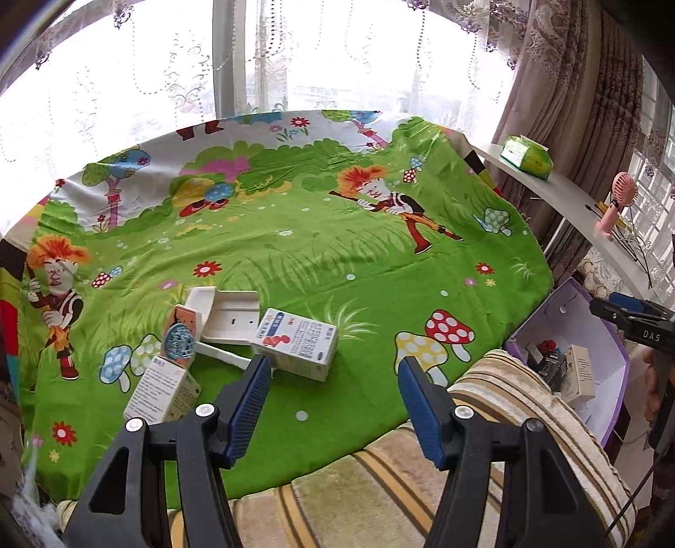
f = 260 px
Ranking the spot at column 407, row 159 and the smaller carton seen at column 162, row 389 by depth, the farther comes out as the spot at column 407, row 159.
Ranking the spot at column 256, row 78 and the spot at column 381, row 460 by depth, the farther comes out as the spot at column 256, row 78.
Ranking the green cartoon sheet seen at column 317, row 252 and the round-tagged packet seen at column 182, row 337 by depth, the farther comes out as the green cartoon sheet.
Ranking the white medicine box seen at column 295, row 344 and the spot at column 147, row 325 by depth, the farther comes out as the spot at column 147, row 325.
